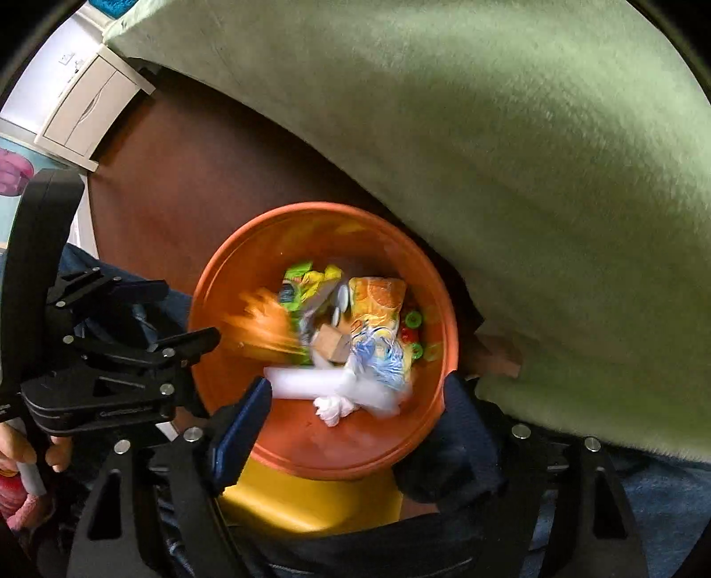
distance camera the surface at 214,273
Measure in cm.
22.6 cm
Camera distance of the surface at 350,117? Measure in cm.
13.2 cm
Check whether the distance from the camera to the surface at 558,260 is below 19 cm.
yes
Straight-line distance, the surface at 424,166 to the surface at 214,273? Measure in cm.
19.9 cm
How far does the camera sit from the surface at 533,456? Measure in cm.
6.1 cm
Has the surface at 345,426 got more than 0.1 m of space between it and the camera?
yes
